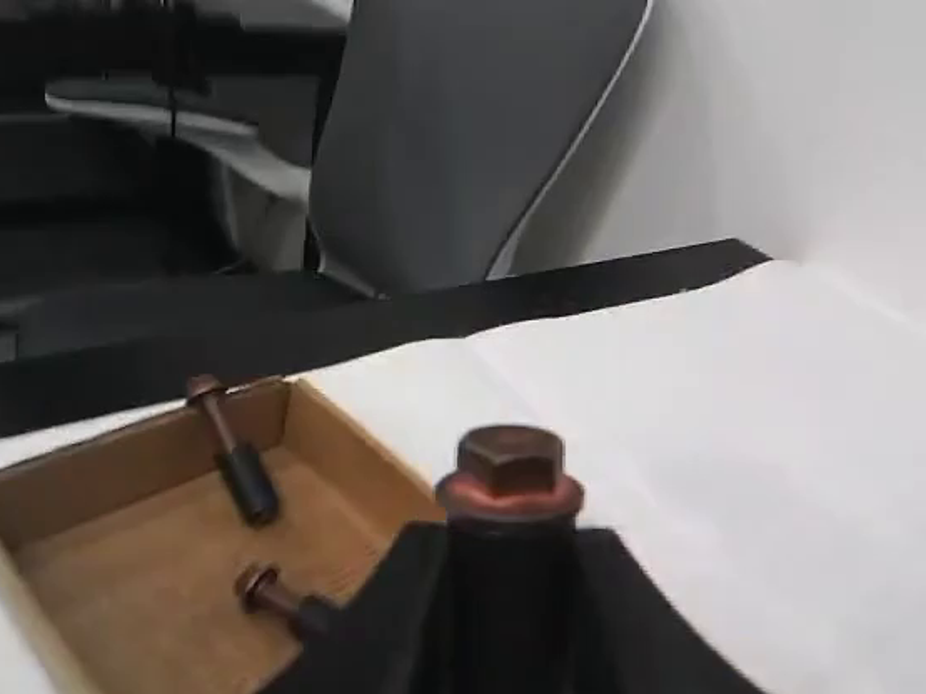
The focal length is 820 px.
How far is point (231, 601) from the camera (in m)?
0.344
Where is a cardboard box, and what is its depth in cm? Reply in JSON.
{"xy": [134, 619], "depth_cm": 32.8}
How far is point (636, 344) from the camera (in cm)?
59.1
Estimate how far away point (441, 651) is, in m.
0.105
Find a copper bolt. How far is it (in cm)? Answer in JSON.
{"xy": [508, 476], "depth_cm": 10.7}
